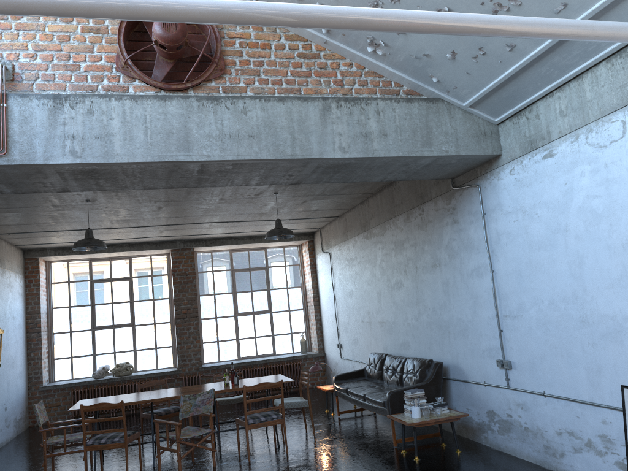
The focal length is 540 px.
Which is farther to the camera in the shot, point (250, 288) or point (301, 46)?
point (250, 288)

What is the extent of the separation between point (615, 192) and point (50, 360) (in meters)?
12.4

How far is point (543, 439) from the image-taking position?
5.78 m

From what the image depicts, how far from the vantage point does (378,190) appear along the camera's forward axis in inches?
383

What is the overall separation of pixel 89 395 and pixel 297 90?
9.40 meters

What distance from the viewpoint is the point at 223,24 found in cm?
220

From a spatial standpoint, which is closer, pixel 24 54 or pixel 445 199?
pixel 24 54

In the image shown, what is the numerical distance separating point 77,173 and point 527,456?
564cm

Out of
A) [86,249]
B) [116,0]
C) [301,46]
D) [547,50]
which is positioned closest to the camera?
[116,0]

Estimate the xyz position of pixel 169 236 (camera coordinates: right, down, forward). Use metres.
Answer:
(-3.30, 0.02, 12.41)

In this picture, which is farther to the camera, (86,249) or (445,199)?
(86,249)

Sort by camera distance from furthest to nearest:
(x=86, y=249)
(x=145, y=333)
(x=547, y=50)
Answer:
(x=145, y=333) > (x=86, y=249) > (x=547, y=50)

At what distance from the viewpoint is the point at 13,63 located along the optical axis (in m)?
5.07

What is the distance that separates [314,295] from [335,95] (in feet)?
28.3

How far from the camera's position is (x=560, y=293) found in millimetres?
5385

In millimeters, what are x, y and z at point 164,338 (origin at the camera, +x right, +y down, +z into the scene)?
(-3732, 2582, 13590)

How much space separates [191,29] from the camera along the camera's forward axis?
5.84 meters

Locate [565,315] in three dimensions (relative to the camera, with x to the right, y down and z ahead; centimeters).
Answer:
(247, 79, 534)

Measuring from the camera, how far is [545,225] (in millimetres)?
5545

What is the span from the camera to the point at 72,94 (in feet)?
16.6

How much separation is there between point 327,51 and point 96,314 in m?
9.96

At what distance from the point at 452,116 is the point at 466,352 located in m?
3.11

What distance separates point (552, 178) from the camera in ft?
17.7
